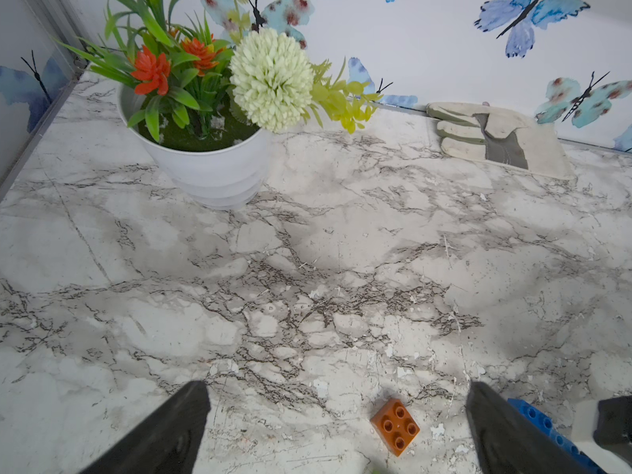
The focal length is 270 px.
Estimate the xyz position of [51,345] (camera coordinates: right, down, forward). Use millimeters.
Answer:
(-239, 92, 257)

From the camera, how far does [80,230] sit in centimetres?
30.3

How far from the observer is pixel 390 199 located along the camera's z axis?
0.36 metres

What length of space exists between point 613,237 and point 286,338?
0.51m

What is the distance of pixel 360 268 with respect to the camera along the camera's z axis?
12.51 inches

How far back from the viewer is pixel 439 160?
404 millimetres

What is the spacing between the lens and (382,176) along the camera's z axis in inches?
14.93

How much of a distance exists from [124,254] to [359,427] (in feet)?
0.96

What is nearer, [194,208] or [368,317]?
[368,317]

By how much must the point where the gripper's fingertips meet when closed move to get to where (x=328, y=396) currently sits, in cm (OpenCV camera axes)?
(0.6, 9.5, 16.6)

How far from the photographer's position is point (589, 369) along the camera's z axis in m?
0.29

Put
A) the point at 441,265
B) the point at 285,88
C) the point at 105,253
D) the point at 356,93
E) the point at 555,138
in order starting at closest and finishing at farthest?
the point at 285,88 < the point at 356,93 < the point at 105,253 < the point at 441,265 < the point at 555,138

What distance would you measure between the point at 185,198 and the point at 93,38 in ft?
1.01

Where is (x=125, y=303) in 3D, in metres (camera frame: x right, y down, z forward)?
(-0.188, 0.063, 0.277)

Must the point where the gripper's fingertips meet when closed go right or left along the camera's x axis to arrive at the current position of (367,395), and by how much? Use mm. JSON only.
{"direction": "right", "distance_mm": 46}

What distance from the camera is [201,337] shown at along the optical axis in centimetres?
27.1

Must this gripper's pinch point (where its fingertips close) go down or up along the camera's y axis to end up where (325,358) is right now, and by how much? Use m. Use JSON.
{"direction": "down", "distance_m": 0.066}

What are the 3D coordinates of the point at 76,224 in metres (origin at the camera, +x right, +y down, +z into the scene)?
(-0.257, -0.012, 0.305)

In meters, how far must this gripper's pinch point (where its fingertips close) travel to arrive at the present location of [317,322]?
0.20

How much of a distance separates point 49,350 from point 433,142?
1.706 feet

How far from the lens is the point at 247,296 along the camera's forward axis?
291 mm

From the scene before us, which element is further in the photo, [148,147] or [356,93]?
[356,93]

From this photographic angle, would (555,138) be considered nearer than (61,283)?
No

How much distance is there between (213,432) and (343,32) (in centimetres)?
48.1

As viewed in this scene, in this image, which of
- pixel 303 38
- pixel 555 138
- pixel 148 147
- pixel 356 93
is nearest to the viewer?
pixel 148 147

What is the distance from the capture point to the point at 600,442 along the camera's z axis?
15.0 cm

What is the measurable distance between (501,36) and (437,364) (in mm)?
435
